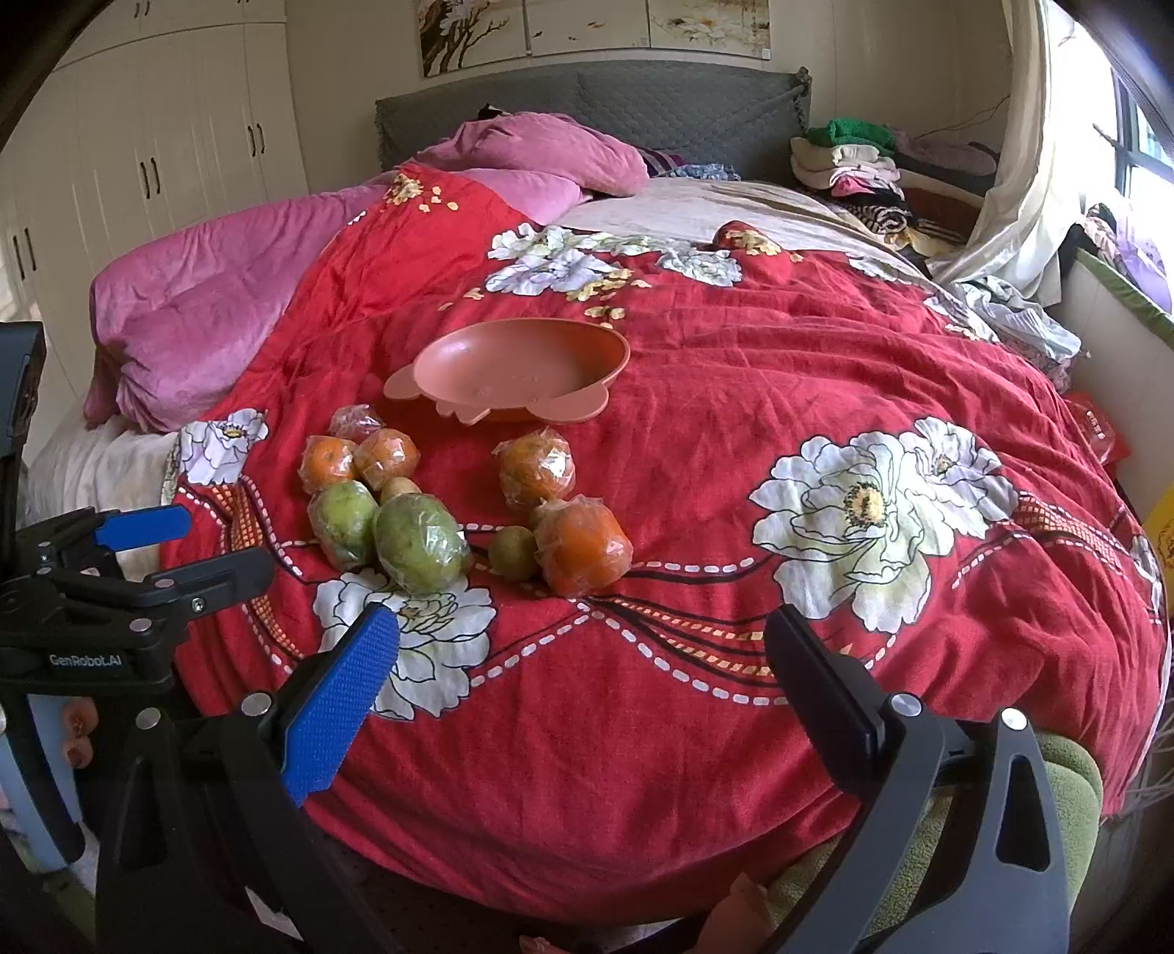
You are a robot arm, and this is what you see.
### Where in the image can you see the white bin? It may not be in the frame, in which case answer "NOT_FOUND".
NOT_FOUND

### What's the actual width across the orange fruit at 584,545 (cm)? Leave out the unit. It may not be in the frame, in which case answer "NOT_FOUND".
3.9

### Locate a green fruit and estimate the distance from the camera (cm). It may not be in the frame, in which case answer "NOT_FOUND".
420,541, 20.0 cm

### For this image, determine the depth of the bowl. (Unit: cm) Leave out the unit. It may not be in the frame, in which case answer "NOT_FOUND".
33.5

